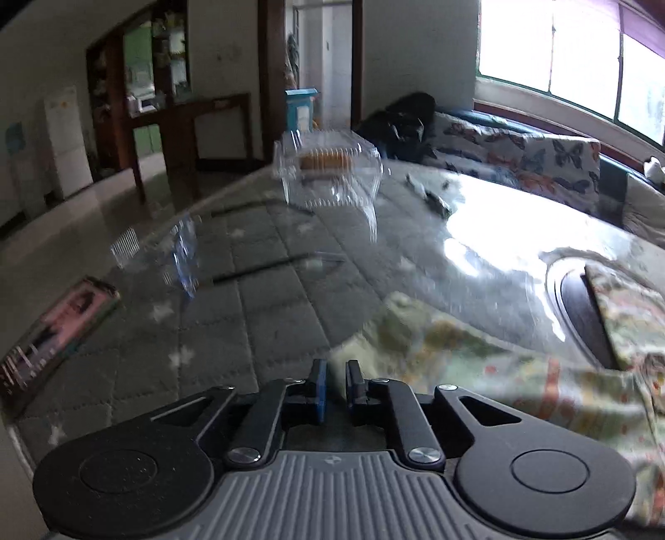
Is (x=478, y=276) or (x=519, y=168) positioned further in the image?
(x=519, y=168)

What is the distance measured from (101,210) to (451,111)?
3.066 meters

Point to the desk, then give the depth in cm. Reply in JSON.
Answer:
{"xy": [258, 316], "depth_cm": 23.4}

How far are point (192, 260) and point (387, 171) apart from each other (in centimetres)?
37.4

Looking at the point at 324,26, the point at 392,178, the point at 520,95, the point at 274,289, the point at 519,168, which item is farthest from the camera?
the point at 324,26

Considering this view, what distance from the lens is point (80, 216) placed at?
2219 mm

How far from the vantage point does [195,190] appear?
2.316 m

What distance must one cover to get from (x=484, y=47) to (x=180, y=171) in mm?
3103

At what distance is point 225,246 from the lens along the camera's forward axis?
0.313 m

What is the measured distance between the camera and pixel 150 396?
0.562 feet

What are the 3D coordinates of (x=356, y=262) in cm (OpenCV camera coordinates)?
(2.0, -2.8, 29.0)

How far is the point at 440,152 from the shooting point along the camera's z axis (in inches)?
62.54

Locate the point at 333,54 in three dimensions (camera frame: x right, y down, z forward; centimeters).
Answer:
(-3.0, -322.3, 327.0)

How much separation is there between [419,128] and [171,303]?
143.6 centimetres

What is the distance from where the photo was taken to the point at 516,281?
10.71 inches

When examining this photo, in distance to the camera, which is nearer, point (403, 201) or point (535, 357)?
point (535, 357)

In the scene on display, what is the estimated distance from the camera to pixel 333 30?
9.941 ft

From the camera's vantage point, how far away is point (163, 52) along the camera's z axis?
2.105 m
